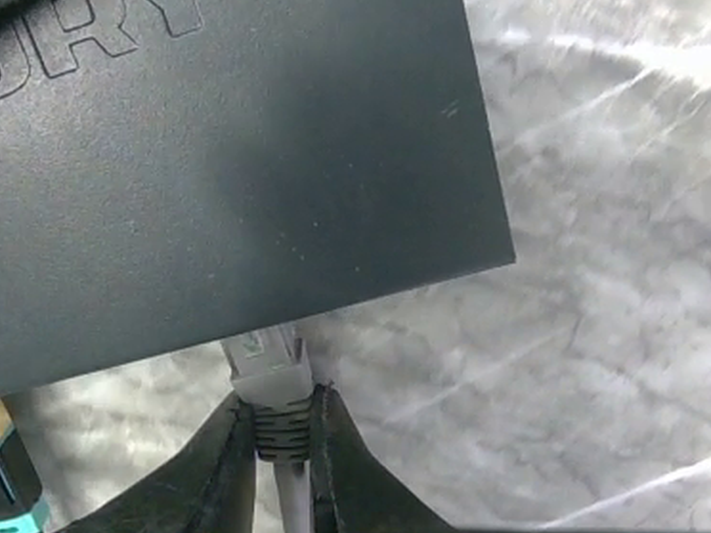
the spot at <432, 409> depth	151 millimeters.
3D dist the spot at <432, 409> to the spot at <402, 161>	63 millimeters.
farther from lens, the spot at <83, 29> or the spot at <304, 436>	The spot at <304, 436>.
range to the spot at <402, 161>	106 millimeters.
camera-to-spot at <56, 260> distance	111 millimeters.
